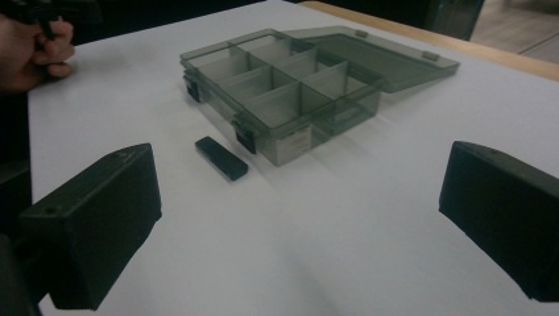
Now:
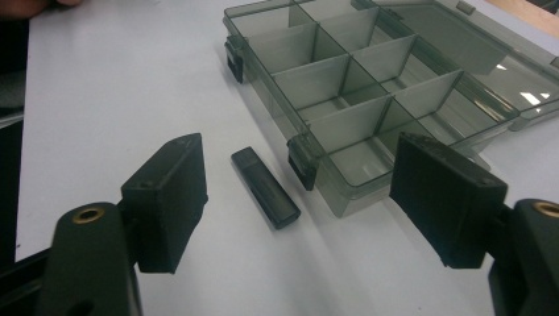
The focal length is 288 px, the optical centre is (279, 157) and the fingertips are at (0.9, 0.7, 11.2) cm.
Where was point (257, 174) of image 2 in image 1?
[214, 149]
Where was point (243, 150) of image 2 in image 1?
[203, 139]
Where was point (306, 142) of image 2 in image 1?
[243, 116]
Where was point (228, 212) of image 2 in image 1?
[195, 178]
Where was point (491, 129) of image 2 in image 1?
[365, 89]
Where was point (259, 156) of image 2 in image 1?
[216, 141]
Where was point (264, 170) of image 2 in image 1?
[219, 147]
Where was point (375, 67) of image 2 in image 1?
[294, 74]
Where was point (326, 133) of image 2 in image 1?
[259, 113]
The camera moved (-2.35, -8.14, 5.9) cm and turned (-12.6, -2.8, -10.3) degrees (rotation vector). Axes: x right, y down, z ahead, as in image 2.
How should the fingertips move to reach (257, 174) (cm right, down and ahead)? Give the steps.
In image 1: (214, 149)
Lens distortion: small
Without the rotation = (214, 149) rotated by (12.6, 2.8, 10.3) degrees = (235, 74)
Shift in y = 74 - 174 = -100 px
Pixels from centre = 74 - 157 = -83 px
Depth = (focal length × move down - pixels from centre × move ahead) / shift = (288 × (-8.14) - (-83) × 5.9) / (-100) = (-2344.32 - (-489.7)) / (-100) = -1854.62 / (-100) = 18.5 cm
Right of the camera = (x - centre x) × depth / focal length = (257 - 279) × 18.5 / 288 = -1.4 cm
Down from the camera = (y - centre y) × depth / focal length = (174 - 157) × 18.5 / 288 = 1.1 cm
From the fingertips = (right, down, depth) - fingertips = (-1.4, 1.1, 18.5) - (0.9, 0.7, 11.2) = (-2.3, 0.4, 7.3) cm
Between the fingers? no
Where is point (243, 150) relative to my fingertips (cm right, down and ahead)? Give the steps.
In image 1: (203, 139)
Lens distortion: small
Without the rotation = (203, 139) rotated by (12.6, 2.8, 10.3) degrees = (225, 62)
Shift in y = 62 - 150 = -88 px
Pixels from centre = 62 - 157 = -95 px
Depth = (focal length × move down - pixels from centre × move ahead) / shift = (288 × (-8.14) - (-95) × 5.9) / (-88) = (-2344.32 - (-560.5)) / (-88) = -1783.82 / (-88) = 20.3 cm
Right of the camera = (x - centre x) × depth / focal length = (243 - 279) × 20.3 / 288 = -2.5 cm
Down from the camera = (y - centre y) × depth / focal length = (150 - 157) × 20.3 / 288 = -0.5 cm
From the fingertips = (right, down, depth) - fingertips = (-2.5, -0.5, 20.3) - (0.9, 0.7, 11.2) = (-3.4, -1.2, 9.1) cm
Between the fingers? no
